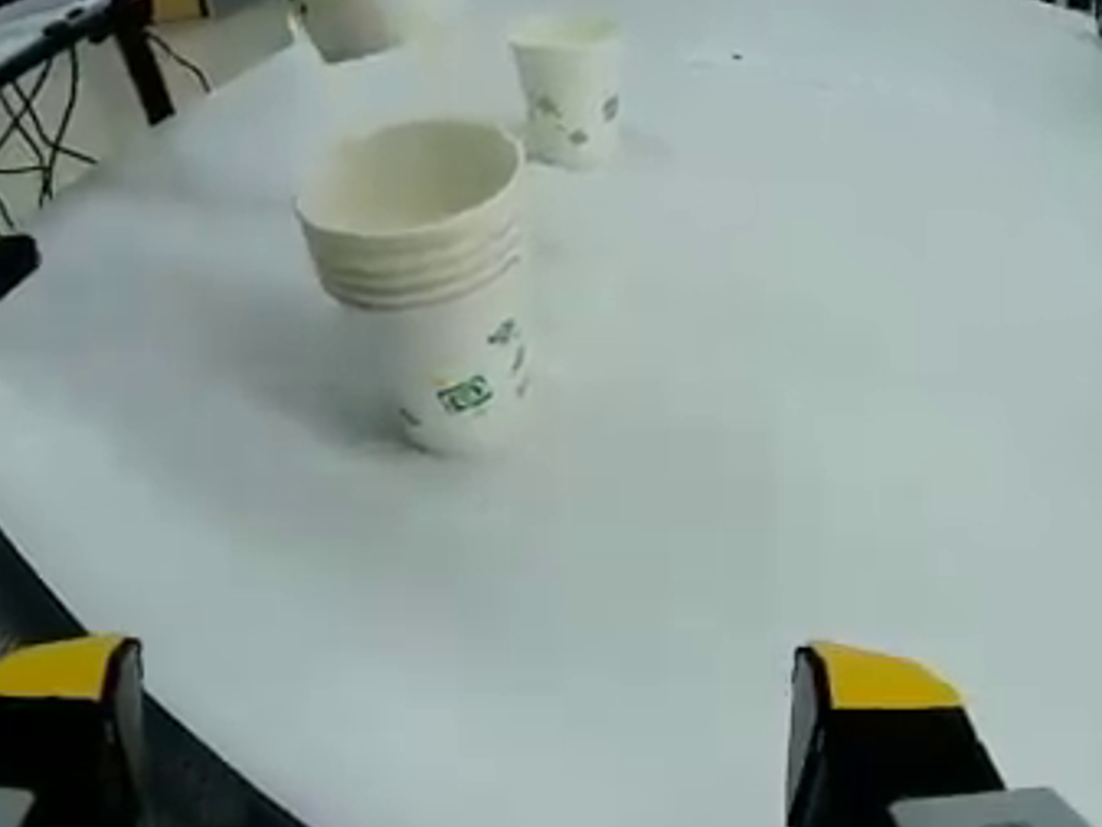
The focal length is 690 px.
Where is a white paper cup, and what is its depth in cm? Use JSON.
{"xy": [570, 60], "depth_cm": 36.9}
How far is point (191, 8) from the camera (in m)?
3.86
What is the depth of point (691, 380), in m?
0.28
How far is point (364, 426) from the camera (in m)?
0.29
